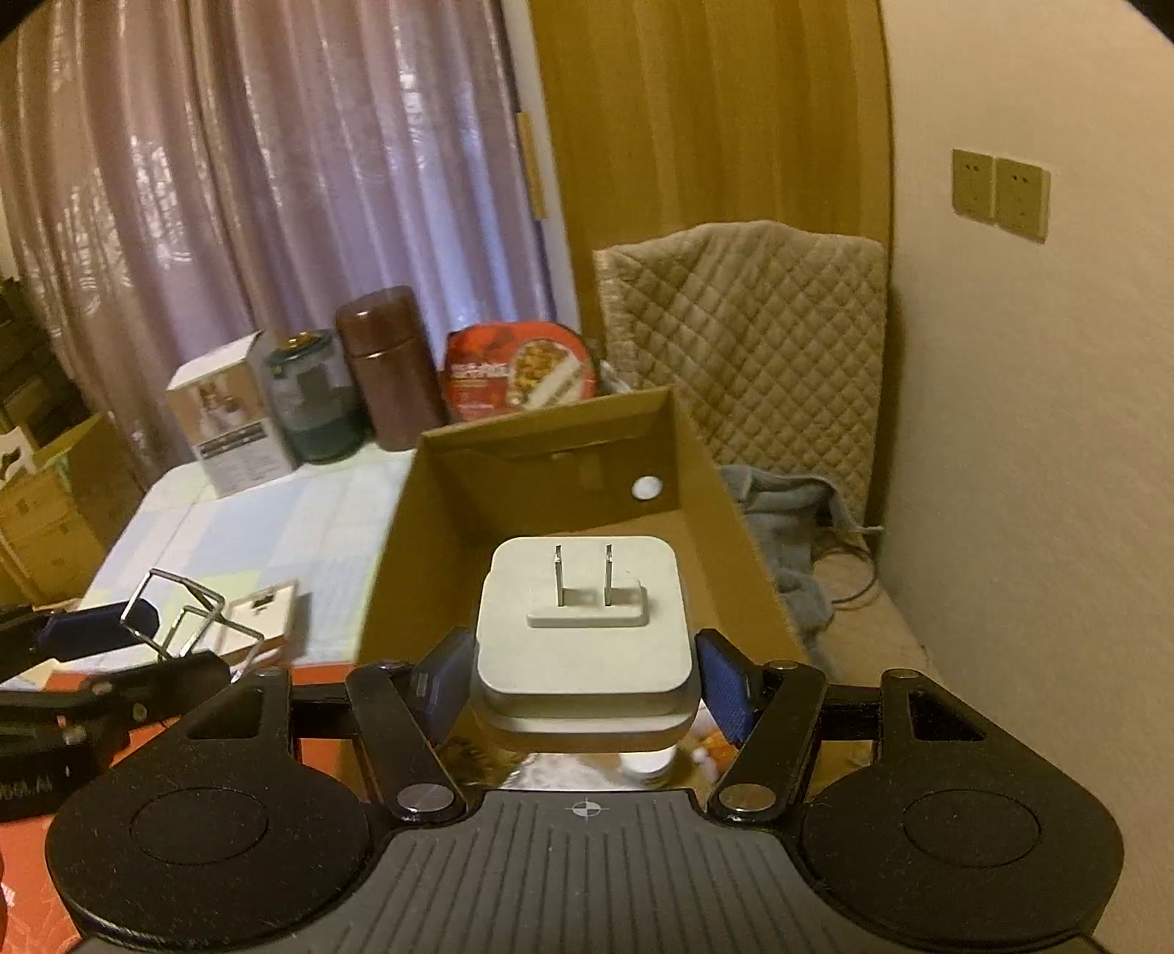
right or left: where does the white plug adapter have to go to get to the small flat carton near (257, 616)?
left
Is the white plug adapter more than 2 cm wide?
yes
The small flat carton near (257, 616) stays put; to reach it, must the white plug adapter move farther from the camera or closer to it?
farther
